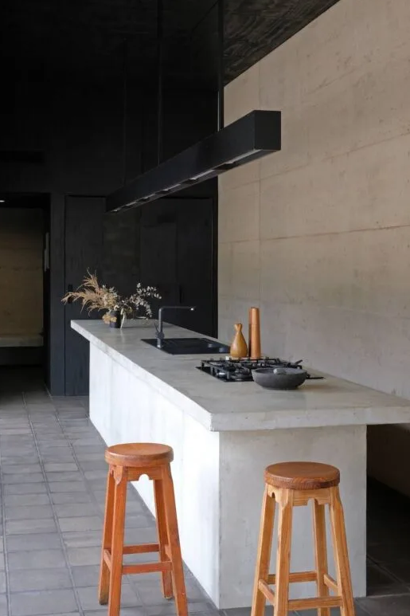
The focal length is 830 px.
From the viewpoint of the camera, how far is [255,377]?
12.0 ft

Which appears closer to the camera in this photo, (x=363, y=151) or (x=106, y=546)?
(x=106, y=546)

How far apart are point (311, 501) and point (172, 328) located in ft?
12.0

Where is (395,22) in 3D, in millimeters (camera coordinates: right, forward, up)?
(1167, 5043, 1746)

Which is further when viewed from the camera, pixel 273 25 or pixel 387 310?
pixel 273 25

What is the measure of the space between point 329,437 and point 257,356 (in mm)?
1168

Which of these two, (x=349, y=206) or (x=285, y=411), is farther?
(x=349, y=206)

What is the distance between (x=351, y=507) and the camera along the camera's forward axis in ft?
11.6

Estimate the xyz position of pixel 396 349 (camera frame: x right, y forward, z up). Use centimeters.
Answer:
(117, 513, -25)

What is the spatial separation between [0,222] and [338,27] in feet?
24.3

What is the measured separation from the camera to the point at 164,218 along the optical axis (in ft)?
29.4

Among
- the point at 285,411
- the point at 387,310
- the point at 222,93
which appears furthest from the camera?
the point at 387,310

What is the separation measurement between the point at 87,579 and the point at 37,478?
1815 millimetres

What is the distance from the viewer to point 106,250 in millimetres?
8810

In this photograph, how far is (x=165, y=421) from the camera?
4559 millimetres

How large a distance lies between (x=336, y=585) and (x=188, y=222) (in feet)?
20.6

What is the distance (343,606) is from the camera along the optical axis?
2.99m

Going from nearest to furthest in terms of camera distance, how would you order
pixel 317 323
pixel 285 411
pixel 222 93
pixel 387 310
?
pixel 285 411 < pixel 222 93 < pixel 387 310 < pixel 317 323

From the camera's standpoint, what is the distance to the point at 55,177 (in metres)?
8.58

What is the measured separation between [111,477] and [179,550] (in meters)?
0.40

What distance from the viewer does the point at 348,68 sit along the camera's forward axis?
571 cm

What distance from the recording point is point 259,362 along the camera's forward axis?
14.6 feet

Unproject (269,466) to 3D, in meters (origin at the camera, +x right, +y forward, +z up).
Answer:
(0.24, 3.16, -0.60)
